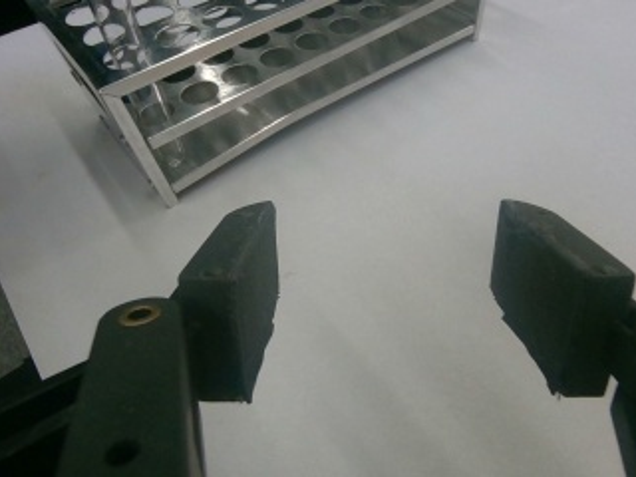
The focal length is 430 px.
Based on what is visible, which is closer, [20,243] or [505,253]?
[505,253]

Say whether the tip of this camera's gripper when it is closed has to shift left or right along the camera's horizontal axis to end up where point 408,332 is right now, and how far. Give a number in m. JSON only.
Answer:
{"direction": "right", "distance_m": 0.019}

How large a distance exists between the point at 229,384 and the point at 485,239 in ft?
0.52

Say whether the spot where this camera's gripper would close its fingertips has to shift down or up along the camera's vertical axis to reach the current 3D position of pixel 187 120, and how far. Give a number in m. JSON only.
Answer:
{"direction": "up", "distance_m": 0.062}

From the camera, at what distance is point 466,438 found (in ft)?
0.50

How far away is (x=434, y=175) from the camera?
0.23 m

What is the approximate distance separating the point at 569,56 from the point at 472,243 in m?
0.18

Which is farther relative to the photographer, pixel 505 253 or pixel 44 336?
pixel 44 336

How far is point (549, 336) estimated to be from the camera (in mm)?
80

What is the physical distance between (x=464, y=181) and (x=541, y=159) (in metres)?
0.05

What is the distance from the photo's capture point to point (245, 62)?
0.23 m

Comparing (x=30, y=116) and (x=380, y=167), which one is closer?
(x=380, y=167)

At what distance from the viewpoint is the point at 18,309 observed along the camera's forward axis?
0.685 ft

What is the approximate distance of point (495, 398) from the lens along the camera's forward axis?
0.517 ft

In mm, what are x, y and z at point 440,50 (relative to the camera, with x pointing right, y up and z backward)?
(87, 133, -298)

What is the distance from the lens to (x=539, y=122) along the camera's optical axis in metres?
0.24

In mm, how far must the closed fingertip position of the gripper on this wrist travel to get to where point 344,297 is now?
83

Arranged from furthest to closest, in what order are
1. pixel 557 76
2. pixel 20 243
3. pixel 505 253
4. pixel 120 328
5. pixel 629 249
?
pixel 557 76 > pixel 20 243 > pixel 629 249 > pixel 505 253 > pixel 120 328

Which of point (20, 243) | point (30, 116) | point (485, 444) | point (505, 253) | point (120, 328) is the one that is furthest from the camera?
point (30, 116)

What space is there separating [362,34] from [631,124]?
0.16 meters

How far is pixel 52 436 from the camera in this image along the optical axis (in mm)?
66

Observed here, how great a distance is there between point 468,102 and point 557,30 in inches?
4.41

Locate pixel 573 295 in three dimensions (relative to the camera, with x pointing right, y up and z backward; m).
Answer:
(0.045, -0.010, -0.072)

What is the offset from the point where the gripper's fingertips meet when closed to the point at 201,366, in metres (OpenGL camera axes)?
(-0.039, -0.016, 0.032)

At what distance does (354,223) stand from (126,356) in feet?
0.52

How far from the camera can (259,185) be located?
0.779 feet

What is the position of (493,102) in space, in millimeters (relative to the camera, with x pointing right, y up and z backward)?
(109, 85, -260)
